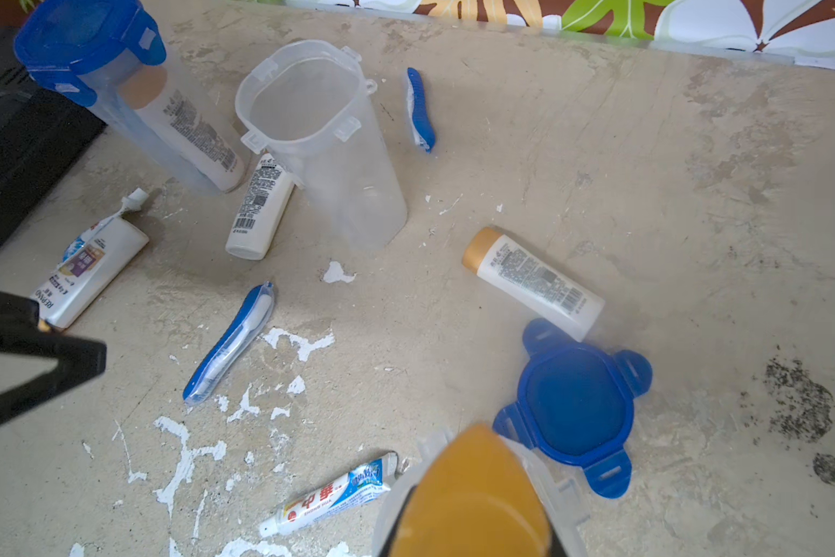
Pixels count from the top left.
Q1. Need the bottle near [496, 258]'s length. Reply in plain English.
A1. Approximately 11.7cm.

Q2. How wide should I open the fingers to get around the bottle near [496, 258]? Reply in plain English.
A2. I'd estimate 3.5cm.

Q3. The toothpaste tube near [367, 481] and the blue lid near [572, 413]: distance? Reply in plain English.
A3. About 15.8cm.

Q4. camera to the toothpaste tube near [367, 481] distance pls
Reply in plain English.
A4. The toothpaste tube near [367, 481] sits about 26.4cm away.

